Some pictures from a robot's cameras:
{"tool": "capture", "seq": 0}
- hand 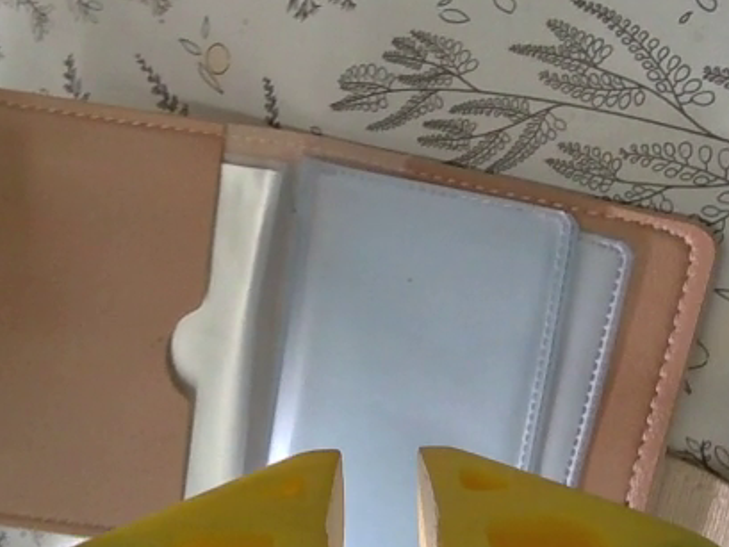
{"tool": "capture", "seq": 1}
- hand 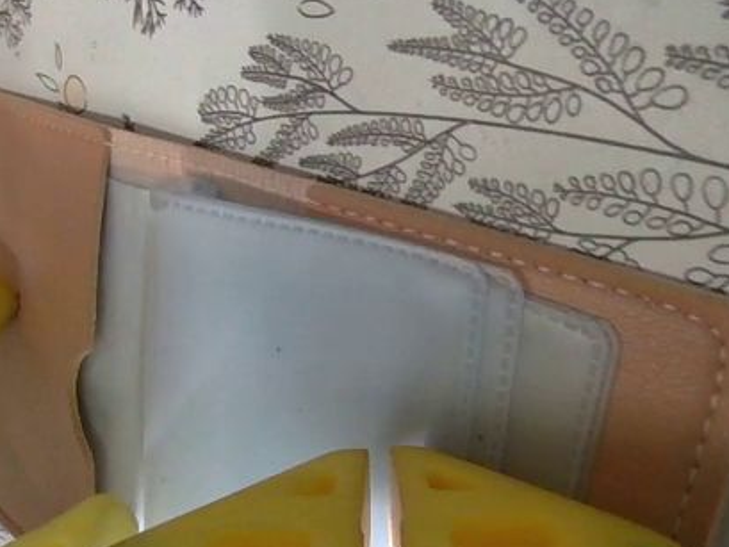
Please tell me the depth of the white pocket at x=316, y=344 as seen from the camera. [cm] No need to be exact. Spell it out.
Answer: Ten centimetres.
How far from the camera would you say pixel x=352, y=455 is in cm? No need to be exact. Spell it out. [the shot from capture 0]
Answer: Fifteen centimetres.
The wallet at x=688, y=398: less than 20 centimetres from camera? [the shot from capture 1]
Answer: Yes.
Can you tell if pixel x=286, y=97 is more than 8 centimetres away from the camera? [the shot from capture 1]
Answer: Yes.
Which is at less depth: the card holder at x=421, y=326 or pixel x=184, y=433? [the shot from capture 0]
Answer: The card holder at x=421, y=326.
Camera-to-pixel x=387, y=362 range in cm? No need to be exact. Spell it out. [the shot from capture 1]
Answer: Ten centimetres.
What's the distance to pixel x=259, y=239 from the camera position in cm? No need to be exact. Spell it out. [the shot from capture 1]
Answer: Eleven centimetres.
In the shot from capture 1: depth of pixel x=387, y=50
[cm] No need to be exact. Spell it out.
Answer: Nine centimetres.
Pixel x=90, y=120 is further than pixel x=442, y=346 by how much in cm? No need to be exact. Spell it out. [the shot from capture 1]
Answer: Four centimetres.
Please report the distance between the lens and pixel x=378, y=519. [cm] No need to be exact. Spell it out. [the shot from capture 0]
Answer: Fifteen centimetres.
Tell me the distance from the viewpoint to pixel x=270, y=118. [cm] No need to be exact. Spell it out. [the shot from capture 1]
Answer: Ten centimetres.
